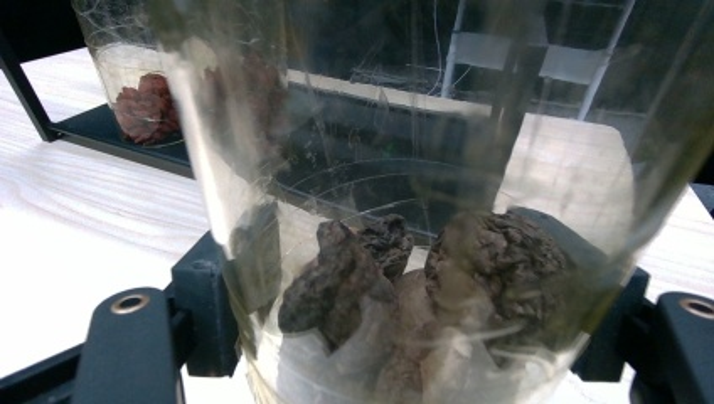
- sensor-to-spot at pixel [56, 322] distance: 0.193 metres
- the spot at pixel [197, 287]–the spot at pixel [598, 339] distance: 0.080 metres
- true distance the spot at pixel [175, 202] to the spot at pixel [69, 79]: 0.332 metres
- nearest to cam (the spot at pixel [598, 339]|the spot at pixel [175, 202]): The spot at pixel [598, 339]
